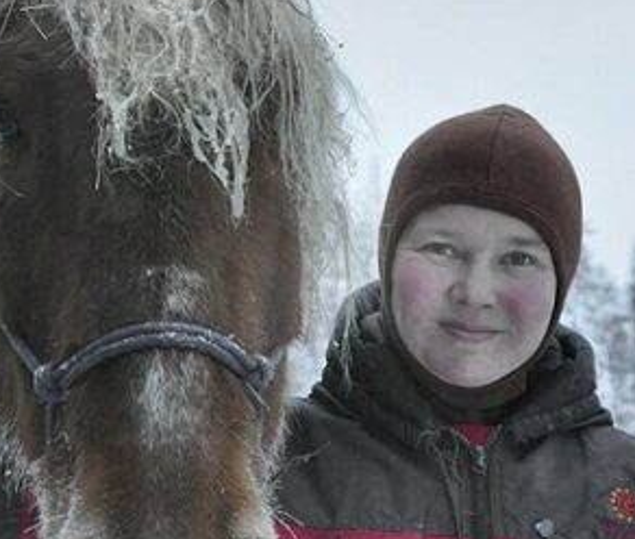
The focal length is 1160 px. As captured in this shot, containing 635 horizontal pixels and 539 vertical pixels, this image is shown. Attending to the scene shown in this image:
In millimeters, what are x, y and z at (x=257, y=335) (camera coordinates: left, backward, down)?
(99, -1926, 110)

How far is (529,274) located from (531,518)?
1.67ft

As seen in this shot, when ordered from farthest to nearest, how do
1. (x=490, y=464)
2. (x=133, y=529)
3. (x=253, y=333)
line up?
(x=490, y=464) → (x=253, y=333) → (x=133, y=529)

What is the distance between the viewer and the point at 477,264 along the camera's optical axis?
2486 mm

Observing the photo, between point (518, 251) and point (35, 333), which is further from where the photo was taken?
point (518, 251)

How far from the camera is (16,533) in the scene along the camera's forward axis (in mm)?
2149

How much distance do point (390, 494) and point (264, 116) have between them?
78 centimetres

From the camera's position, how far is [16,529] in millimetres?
2151

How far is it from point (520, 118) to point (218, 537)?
4.34ft

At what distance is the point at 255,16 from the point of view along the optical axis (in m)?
2.14

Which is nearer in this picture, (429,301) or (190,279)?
(190,279)

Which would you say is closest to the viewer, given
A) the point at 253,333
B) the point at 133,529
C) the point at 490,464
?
the point at 133,529

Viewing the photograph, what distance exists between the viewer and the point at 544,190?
8.13ft

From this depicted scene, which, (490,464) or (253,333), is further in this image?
(490,464)

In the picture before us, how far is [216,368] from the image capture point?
1.78 m

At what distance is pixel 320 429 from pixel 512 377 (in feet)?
1.34

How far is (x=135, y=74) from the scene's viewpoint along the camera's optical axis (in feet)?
6.16

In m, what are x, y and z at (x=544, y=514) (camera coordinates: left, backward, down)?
(-0.43, -2.31, 0.47)

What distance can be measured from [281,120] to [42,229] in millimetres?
477

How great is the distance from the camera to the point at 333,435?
244 centimetres

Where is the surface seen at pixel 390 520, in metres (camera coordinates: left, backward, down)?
(-0.14, -2.25, 0.48)

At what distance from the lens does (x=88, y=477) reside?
1705 millimetres

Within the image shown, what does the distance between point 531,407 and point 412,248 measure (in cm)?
41
